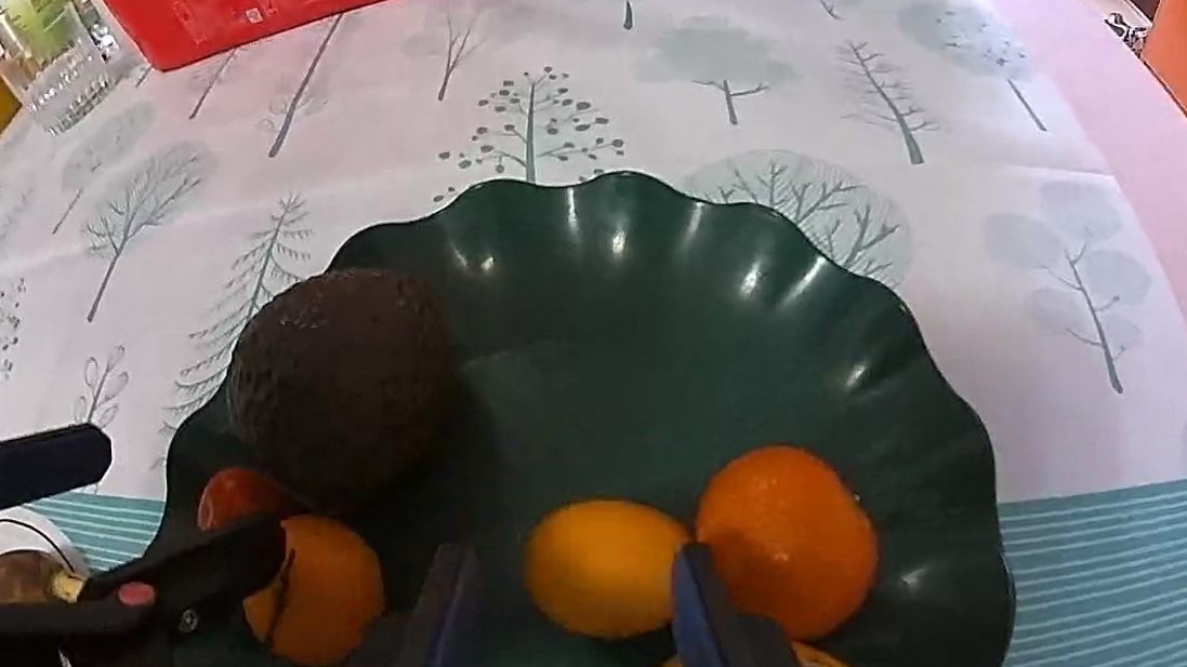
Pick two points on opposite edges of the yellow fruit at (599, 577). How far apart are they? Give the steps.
True size ≈ 3.3 cm
Edge pixels: (586, 635), (618, 500)
Size in the image = sqrt((618 - 586)^2 + (635 - 500)^2) = 139 px
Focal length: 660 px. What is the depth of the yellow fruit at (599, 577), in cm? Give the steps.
Depth = focal length * true size / size in the image = 660 * 3.3 / 139 = 15.7 cm
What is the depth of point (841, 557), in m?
0.127
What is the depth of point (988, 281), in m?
0.203
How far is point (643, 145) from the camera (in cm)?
25.6
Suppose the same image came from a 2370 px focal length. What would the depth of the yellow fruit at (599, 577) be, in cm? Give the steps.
Depth = focal length * true size / size in the image = 2370 * 3.3 / 139 = 56.3 cm
